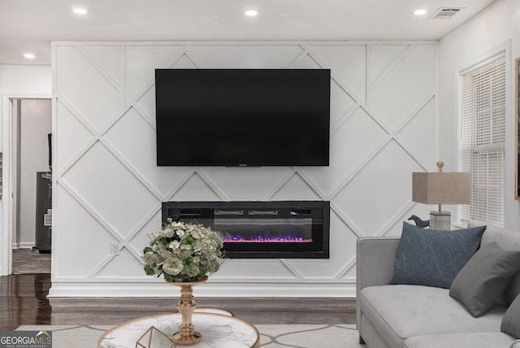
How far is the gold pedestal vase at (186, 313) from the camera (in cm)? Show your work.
Edge pixels: (187, 281), (190, 345)
Physical size ≈ 30.7 cm
Apparent size = √((190 − 187)² + (345 − 281)²) = 64 px
Focal length ≈ 500 px
Distance from the camera = focal length × physical size ÷ apparent size = 500 × 30.7 ÷ 64 = 239.8 cm
